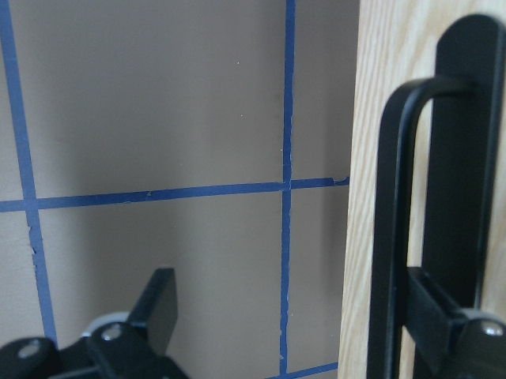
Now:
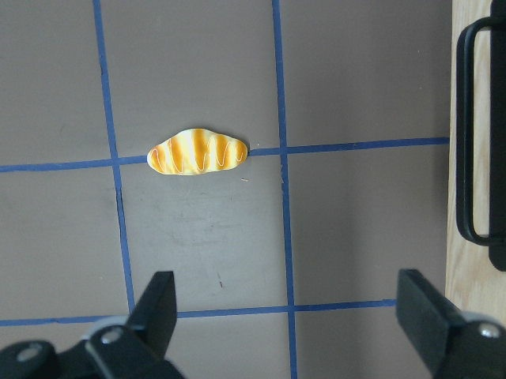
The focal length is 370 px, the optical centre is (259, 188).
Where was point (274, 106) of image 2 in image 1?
[8, 134]
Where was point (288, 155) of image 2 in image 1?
[41, 212]
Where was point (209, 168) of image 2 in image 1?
out of view
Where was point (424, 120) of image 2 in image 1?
[248, 159]
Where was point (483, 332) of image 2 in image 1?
on the gripper
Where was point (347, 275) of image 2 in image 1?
hidden
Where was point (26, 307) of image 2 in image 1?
out of view
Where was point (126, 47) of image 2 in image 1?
out of view
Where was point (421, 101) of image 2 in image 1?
[243, 133]
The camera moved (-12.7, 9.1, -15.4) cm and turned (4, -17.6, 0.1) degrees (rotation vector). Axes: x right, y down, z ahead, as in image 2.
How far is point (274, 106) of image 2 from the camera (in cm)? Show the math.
Match in image 1: (8, 134)
Lens distortion: small
Corrected for the turn = (8, 134) rotated by (-4, 17.6, -0.1) degrees = (150, 166)
Shift in x = 150 - 274 = -124 px
Pixels from centre = 150 - 259 = -109 px
Depth = (focal length * move right - pixels from centre * move ahead) / shift = (370 * (-12.7) - (-109) * (-15.4)) / (-124) = (-4699 - 1678.6) / (-124) = -6377.6 / (-124) = 51.4 cm
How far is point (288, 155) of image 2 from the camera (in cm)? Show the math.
Match in image 1: (41, 212)
Lens distortion: small
Corrected for the turn = (41, 212) rotated by (-4, 17.6, -0.1) degrees = (173, 234)
Shift in x = 173 - 288 = -115 px
Pixels from centre = 173 - 259 = -86 px
Depth = (focal length * move right - pixels from centre * move ahead) / shift = (370 * (-12.7) - (-86) * (-15.4)) / (-115) = (-4699 - 1324.4) / (-115) = -6023.4 / (-115) = 52.4 cm
